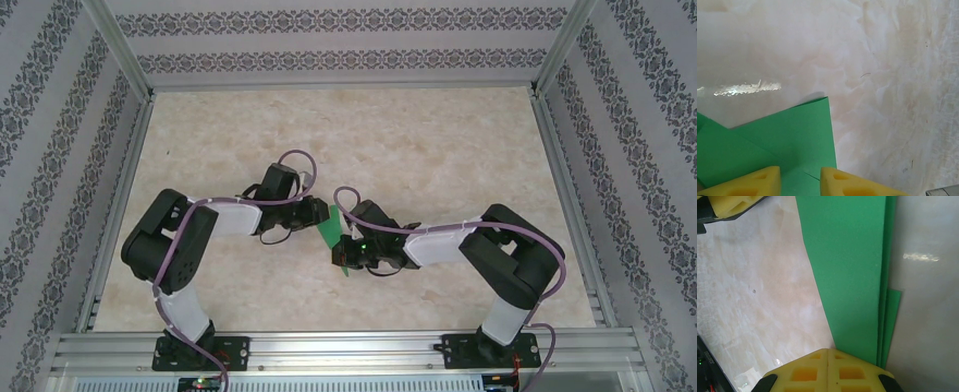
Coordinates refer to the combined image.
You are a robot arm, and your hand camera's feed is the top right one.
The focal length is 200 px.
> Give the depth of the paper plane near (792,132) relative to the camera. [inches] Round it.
4
